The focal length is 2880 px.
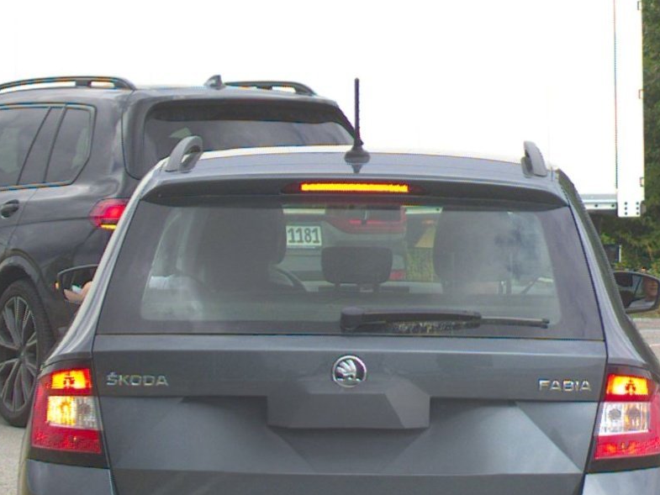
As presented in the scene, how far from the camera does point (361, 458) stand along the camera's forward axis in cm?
666

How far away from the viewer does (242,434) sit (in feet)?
20.7

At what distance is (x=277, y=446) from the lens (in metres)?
6.65

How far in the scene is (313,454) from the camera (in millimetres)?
6524

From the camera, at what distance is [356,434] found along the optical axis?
257 inches

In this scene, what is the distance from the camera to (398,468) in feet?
21.8

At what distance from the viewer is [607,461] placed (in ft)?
21.4

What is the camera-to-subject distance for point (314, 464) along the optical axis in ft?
21.4
